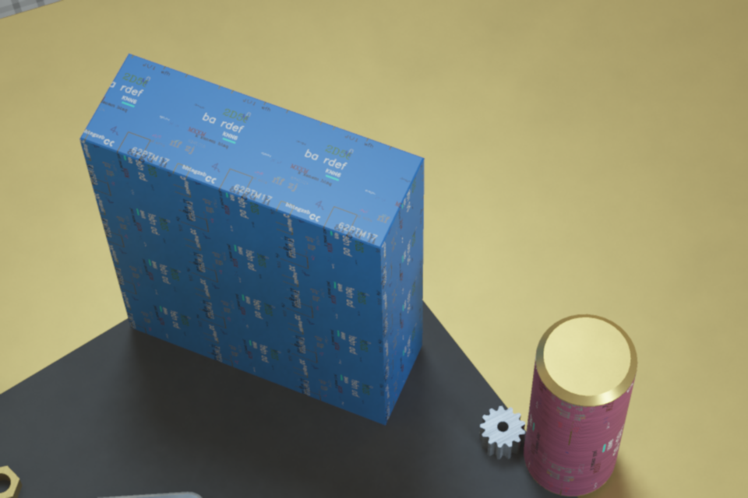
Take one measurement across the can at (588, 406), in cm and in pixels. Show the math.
Actual size ~ 5.2 cm
Edges: (530, 399), (626, 411)
Size in pixels = sqrt((626 - 530)**2 + (411 - 399)**2) = 97 px
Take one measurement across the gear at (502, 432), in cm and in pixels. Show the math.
Actual size ~ 2.9 cm
Edges: (500, 459), (504, 409)
Size in pixels = sqrt((504 - 500)**2 + (459 - 409)**2) = 50 px
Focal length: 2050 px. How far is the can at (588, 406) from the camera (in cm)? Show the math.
Depth = focal length * actual size / size in pixels = 2050 * 5.2 / 97 = 109.9 cm
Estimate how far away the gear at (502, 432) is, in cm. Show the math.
Depth = focal length * actual size / size in pixels = 2050 * 2.9 / 50 = 118.9 cm
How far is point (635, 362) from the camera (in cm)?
106.6
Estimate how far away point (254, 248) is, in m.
1.062
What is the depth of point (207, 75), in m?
1.312
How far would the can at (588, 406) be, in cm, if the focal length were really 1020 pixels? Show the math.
Depth = focal length * actual size / size in pixels = 1020 * 5.2 / 97 = 54.7 cm
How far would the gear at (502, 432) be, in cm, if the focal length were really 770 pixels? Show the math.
Depth = focal length * actual size / size in pixels = 770 * 2.9 / 50 = 44.7 cm
